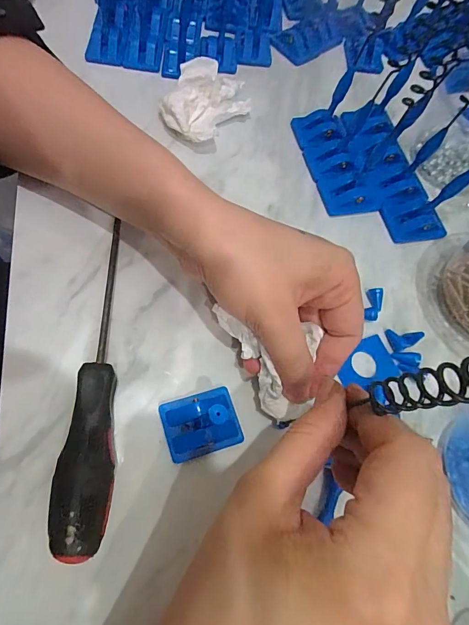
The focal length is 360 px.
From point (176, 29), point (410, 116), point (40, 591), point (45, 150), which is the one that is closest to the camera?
point (40, 591)

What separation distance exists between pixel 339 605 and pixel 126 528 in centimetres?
12.8

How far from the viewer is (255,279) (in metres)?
0.178

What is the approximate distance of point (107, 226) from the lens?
0.827 ft

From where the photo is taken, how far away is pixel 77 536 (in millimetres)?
157

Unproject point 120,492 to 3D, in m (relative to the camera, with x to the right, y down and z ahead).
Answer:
(-0.067, 0.103, 0.197)

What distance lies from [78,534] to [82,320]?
4.80 inches

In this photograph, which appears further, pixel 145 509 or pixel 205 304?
pixel 205 304

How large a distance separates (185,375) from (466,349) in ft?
0.648

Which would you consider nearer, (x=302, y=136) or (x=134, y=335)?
(x=134, y=335)

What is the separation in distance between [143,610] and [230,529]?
0.092 m

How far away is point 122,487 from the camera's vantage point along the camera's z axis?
0.198 meters

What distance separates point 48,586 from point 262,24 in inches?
18.30

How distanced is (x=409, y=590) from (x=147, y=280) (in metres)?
0.201

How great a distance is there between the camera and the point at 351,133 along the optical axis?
12.18 inches

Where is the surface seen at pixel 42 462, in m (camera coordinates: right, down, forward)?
(-0.111, 0.086, 0.189)

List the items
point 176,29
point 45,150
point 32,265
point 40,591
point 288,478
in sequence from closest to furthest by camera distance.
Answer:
point 288,478
point 40,591
point 45,150
point 32,265
point 176,29

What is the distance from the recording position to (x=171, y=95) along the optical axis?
28.0 centimetres

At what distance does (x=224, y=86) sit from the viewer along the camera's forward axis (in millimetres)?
292

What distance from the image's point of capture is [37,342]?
21.1 centimetres

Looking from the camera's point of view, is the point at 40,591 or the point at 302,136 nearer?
the point at 40,591

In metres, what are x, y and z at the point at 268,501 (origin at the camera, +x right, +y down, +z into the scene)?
(0.011, 0.071, 0.139)

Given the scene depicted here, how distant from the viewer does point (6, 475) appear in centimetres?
18.0
